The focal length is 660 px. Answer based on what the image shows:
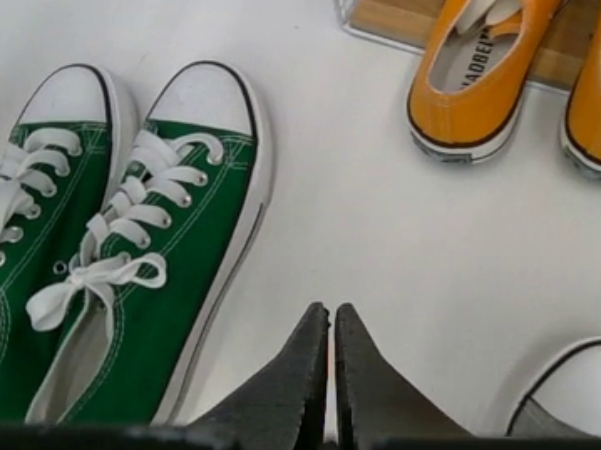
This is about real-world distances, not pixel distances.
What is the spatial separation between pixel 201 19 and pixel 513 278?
0.300 metres

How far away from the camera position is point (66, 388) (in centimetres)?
34.5

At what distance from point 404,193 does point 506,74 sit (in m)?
0.099

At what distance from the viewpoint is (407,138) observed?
427 mm

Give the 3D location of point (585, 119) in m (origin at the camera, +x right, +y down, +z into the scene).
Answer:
(0.151, -0.056, 0.340)

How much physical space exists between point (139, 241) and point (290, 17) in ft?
0.703

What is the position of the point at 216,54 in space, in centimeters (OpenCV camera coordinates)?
(-6.0, -12.5, 48.7)

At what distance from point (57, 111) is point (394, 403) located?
0.406 meters

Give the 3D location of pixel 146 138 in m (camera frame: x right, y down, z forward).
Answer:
(-0.093, -0.053, 0.405)

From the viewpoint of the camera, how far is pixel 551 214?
0.386 meters

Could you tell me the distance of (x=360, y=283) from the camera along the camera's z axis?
398 millimetres

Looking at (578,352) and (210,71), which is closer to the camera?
(578,352)

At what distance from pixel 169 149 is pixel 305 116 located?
10.0cm

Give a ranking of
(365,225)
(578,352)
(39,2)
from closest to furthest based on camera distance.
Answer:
(578,352), (365,225), (39,2)

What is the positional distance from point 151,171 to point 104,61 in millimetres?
156

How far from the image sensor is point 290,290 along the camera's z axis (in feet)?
1.334

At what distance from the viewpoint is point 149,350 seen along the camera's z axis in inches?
14.43

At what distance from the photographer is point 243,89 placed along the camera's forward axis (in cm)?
42.9

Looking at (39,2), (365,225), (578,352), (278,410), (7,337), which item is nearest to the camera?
(278,410)

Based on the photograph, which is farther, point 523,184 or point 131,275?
point 523,184

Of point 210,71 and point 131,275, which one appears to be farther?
point 210,71

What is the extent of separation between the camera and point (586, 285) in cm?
36.6

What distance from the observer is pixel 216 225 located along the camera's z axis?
0.399 m
